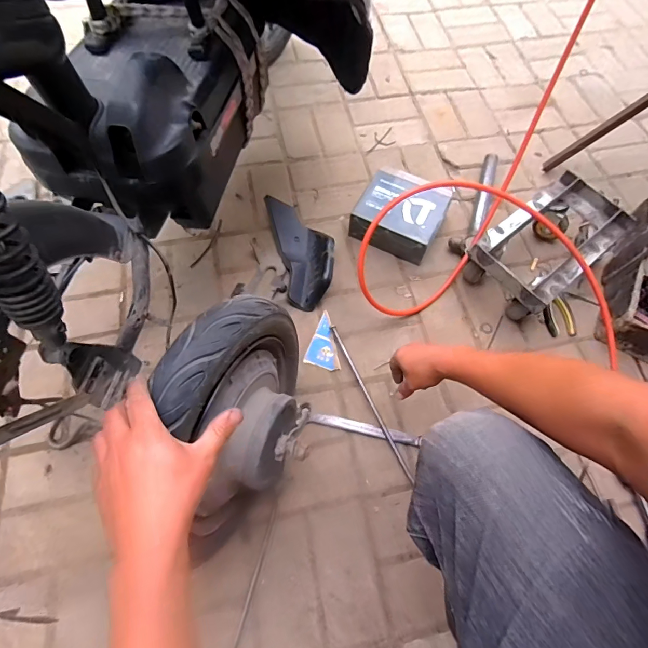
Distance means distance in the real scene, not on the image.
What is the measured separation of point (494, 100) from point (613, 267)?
1.994 feet

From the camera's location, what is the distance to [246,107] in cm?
70.5

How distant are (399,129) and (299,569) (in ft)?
3.35

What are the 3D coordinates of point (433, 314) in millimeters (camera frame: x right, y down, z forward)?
(228, -19, 798)

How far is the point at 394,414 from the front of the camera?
0.71 m

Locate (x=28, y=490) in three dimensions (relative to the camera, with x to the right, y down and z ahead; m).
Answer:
(-0.502, 0.283, 0.658)

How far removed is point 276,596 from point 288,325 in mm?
419

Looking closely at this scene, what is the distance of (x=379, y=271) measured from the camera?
84.0 cm

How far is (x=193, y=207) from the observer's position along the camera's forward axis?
0.61m

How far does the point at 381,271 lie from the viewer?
840mm

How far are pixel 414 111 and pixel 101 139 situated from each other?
2.805 feet

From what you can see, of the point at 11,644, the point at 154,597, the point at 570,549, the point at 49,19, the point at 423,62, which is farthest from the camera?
the point at 423,62

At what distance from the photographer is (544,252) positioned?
85.3 centimetres

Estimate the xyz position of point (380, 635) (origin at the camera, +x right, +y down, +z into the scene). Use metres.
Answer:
(0.086, 0.470, 0.579)

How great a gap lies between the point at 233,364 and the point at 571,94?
123.4 centimetres

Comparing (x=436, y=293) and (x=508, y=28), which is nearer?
(x=436, y=293)

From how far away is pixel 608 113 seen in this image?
1.03m

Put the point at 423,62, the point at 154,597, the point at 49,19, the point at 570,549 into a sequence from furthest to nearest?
the point at 423,62 → the point at 49,19 → the point at 570,549 → the point at 154,597

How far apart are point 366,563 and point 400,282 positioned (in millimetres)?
530

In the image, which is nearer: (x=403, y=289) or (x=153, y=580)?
(x=153, y=580)

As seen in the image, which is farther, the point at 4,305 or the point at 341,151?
the point at 341,151

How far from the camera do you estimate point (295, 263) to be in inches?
32.35

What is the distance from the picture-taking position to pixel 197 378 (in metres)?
0.38
